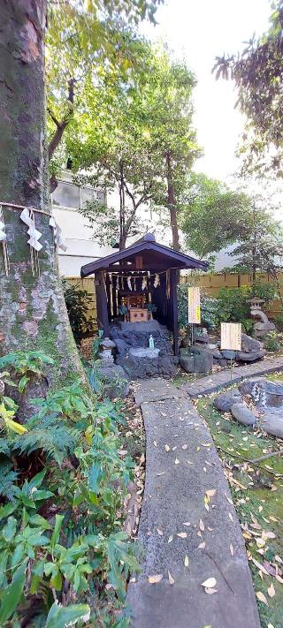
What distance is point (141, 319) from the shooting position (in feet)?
20.7

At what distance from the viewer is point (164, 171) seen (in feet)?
28.0

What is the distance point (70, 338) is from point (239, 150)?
6.70 meters

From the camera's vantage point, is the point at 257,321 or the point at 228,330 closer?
the point at 228,330

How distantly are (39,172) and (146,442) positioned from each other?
280 cm

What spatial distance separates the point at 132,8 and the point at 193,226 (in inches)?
275

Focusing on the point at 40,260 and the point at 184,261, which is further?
the point at 184,261

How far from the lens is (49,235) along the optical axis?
86.8 inches

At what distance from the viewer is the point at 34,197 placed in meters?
2.10

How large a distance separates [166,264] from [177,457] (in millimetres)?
4162

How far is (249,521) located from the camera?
7.01 ft

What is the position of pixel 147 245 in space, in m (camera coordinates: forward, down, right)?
(5.20, -1.31, 0.11)

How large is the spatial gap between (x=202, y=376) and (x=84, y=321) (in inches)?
141

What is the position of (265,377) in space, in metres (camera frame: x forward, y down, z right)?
(5.21, 1.21, 2.36)

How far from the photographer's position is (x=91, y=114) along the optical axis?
654 centimetres

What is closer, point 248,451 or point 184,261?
point 248,451

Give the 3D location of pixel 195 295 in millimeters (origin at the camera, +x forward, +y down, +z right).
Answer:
(5547, -376, 1083)

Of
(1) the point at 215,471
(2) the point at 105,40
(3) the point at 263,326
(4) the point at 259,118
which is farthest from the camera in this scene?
(3) the point at 263,326

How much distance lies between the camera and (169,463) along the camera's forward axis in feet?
8.72

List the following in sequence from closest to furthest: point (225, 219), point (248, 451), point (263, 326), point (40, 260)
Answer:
point (40, 260) < point (248, 451) < point (263, 326) < point (225, 219)

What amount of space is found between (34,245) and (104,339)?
3.62 metres

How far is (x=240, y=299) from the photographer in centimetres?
862

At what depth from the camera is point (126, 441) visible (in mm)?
3111
